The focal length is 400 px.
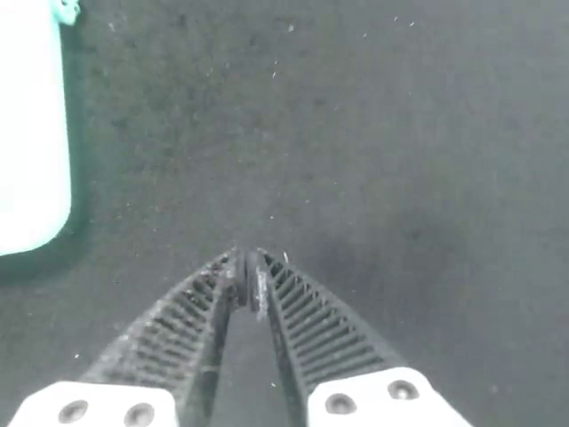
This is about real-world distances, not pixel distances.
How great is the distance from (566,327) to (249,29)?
254 mm

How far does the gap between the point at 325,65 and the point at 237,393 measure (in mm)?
182

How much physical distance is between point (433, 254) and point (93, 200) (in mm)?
180

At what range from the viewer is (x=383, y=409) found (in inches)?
2.92

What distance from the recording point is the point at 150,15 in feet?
0.711

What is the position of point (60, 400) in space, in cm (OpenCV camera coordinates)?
(-4.0, 3.5, 7.3)

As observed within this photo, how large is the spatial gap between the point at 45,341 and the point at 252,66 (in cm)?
16.8

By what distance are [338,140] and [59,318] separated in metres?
0.164

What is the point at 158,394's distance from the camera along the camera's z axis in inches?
2.96

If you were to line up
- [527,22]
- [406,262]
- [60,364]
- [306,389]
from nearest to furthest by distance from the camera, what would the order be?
[306,389] < [60,364] < [406,262] < [527,22]

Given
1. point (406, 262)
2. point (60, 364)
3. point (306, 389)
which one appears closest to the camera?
point (306, 389)

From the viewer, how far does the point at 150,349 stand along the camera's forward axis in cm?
9.0

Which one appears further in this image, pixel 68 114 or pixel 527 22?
pixel 527 22

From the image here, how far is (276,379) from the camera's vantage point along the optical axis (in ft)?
0.629

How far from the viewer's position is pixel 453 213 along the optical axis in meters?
0.237

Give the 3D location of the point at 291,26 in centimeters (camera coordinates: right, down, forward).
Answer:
(0.7, -10.6, 23.7)

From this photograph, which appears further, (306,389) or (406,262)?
(406,262)

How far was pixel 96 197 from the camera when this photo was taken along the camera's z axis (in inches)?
7.47

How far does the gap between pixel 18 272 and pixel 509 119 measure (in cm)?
28.8

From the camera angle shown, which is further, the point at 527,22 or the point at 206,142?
the point at 527,22

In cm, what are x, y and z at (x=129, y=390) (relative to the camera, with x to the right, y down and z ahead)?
(-2.8, 3.4, 7.6)

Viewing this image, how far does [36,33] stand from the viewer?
0.648 feet

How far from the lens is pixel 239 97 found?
0.719 feet
